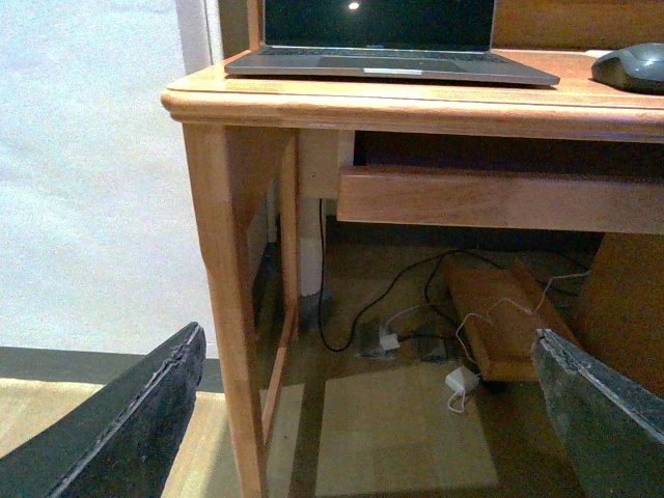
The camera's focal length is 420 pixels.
[request] What is the direct line distance between point (225, 387) and point (467, 418) in cm? Just the number.
[reply] 64.1
[request] I'd like the distance from the camera to point (244, 129). [cm] Just the number.
[reply] 37.4
[request] farther from camera: point (467, 418) or point (54, 461)?
[reply] point (467, 418)
[request] What's the distance from my viewpoint to point (302, 442) in cm? Just the number.
[reply] 86.9
[request] Is it point (225, 387) or point (72, 176) that's closer to the camera?
[reply] point (225, 387)
[request] What depth does the camera see point (541, 337) at in cm? Just the number.
[reply] 9.9
